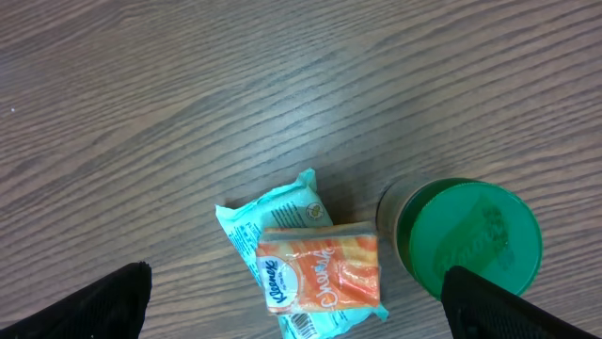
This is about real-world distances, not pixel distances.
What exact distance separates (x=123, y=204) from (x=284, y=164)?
0.137 m

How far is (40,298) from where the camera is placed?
255 mm

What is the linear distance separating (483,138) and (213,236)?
0.731ft

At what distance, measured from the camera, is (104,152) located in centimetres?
24.8

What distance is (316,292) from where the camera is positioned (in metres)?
0.192

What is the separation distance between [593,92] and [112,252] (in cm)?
39.3

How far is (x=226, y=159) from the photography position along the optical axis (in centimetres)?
24.2

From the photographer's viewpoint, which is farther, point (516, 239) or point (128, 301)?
point (516, 239)

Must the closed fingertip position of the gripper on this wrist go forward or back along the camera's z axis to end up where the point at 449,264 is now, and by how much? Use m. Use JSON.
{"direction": "forward", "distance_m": 0.059}

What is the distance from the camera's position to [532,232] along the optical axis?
15.0 cm

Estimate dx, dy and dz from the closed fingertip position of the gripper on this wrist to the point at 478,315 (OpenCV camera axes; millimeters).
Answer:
(46, 3, -18)

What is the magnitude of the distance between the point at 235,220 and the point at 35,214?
180 mm

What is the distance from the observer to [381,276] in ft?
0.777

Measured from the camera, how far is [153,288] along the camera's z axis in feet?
0.815

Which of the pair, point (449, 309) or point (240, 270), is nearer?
point (449, 309)

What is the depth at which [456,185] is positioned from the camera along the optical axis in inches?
5.99

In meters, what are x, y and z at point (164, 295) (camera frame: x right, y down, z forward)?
(-0.110, 0.104, 0.248)

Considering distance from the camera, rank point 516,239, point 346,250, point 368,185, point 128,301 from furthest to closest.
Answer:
point 368,185 → point 346,250 → point 516,239 → point 128,301

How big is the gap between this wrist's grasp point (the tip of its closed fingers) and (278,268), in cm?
9.8

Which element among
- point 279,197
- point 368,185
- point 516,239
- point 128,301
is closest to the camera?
point 128,301

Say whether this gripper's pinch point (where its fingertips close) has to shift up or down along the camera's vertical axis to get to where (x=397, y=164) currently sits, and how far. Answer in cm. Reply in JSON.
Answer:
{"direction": "up", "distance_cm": 3.8}

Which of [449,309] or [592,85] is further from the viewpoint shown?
[592,85]

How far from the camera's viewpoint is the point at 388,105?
0.234m

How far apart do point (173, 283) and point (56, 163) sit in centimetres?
14.0

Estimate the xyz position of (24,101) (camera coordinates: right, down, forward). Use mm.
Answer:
(-228, -56, 252)

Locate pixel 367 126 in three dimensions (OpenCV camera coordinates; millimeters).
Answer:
(53, -32, 235)

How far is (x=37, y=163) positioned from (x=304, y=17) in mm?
250
